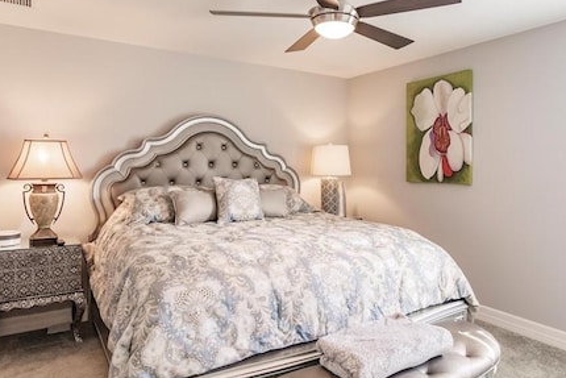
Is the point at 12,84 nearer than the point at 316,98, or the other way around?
the point at 12,84

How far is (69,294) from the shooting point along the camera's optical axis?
3.00m

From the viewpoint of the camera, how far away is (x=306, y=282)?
1.99 metres

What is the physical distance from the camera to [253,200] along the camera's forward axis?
3304 millimetres

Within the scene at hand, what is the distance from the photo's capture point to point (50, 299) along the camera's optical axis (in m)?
2.95

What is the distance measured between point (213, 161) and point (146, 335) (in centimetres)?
239

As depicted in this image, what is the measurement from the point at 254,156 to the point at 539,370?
113 inches

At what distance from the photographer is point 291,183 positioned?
4.28 meters

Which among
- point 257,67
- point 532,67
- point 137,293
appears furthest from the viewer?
point 257,67

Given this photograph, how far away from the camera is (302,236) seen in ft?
8.18

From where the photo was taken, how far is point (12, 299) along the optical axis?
2869mm

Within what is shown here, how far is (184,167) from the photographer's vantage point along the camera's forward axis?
149 inches

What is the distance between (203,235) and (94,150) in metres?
1.52

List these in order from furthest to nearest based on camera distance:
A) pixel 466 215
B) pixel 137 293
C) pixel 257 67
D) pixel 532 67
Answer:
pixel 257 67 > pixel 466 215 > pixel 532 67 > pixel 137 293

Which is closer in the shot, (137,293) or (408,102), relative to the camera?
(137,293)

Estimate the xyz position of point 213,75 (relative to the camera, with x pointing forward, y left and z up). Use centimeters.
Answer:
(402, 65, 108)

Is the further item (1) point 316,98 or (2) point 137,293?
(1) point 316,98

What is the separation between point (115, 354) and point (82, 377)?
1.10 meters

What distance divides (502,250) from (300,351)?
209cm

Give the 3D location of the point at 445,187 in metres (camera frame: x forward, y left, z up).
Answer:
(3.61, -1.47, 0.01)

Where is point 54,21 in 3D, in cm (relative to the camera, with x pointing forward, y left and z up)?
(316, 164, 121)

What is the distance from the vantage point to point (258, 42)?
3.50 metres

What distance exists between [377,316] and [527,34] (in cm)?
240
